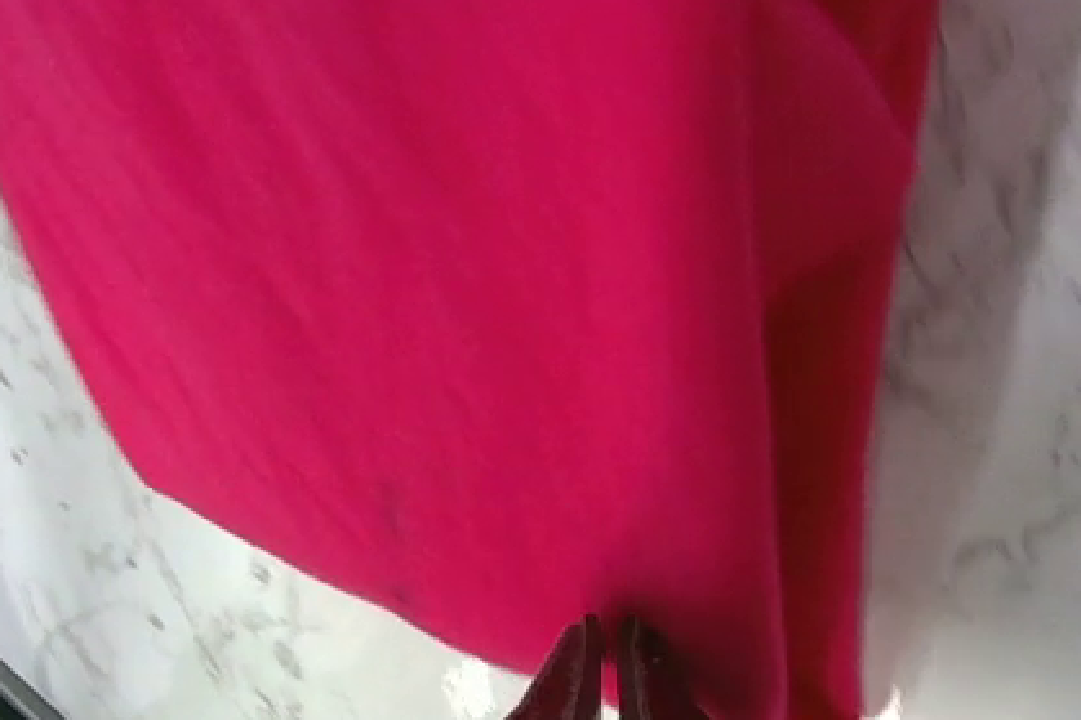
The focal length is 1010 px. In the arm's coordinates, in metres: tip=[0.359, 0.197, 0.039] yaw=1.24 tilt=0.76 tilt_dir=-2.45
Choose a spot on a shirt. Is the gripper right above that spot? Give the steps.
Shirt: pixel (445, 225)
Going straight down, the gripper lands at: (722, 566)
Error right in the image ≈ -0.026 m
Error up in the image ≈ 0.059 m
Image right, in the arm's axes = (cos(yaw), sin(yaw)) = (cos(1.24), sin(1.24)) = (0.325, 0.946)
Image up, in the arm's axes = (-sin(yaw), cos(yaw)) = (-0.946, 0.325)
Move = error right * image right + error up * image up = -0.026 * (0.325, 0.946) + 0.059 * (-0.946, 0.325) = (-0.064, -0.005) m
New position = tip + move = (0.359, 0.197) + (-0.064, -0.005) = (0.295, 0.192) m
Length of the move = sqrt((-0.064)^2 + (-0.005)^2) = 0.064 m
Lined up (within 0.02 m)? 0.064 >= 0.02, so no
